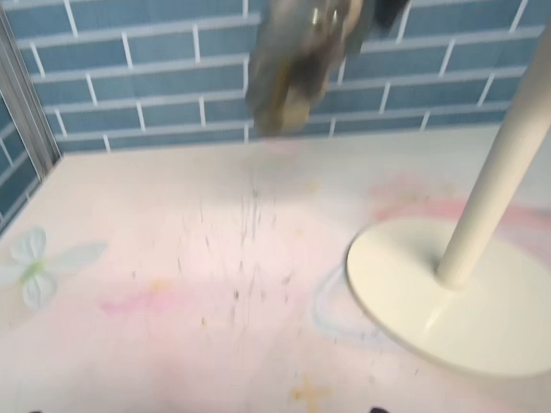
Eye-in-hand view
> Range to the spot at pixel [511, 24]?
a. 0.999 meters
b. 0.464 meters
b
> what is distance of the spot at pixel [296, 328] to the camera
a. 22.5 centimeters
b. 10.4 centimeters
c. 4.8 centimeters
a
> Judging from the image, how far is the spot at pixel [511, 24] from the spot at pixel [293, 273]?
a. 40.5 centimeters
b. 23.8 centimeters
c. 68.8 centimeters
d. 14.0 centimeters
a
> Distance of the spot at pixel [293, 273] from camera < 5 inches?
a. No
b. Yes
a
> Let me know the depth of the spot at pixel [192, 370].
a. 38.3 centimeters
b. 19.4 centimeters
b
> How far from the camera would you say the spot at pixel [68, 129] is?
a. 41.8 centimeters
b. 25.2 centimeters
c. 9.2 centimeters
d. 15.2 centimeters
a
